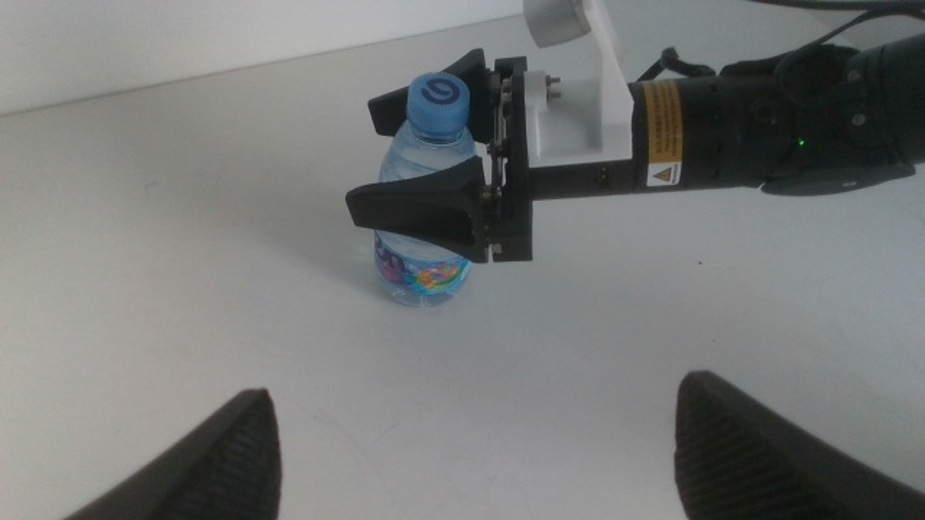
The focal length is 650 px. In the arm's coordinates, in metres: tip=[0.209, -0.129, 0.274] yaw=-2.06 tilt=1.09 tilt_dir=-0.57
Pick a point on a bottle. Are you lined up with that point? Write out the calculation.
Bottle: at (428, 155)
Where the gripper would land if lowered vertically: below the image
Offset right in the image ~ -0.004 m
Offset up in the image ~ 0.211 m
Image right, in the arm's axes = (cos(yaw), sin(yaw)) = (cos(-2.06), sin(-2.06)) = (-0.470, -0.883)
Image up, in the arm's axes = (-sin(yaw), cos(yaw)) = (0.883, -0.470)
Move = offset right * image right + offset up * image up = -0.004 * (-0.470, -0.883) + 0.211 * (0.883, -0.470) = (0.188, -0.096) m
Goal = tip + move = (0.209, -0.129) + (0.188, -0.096) = (0.397, -0.225) m
Length of the move = sqrt(0.188**2 + (-0.096)**2) = 0.211 m
Lined up (within 0.02 m)? 0.211 >= 0.02, so no
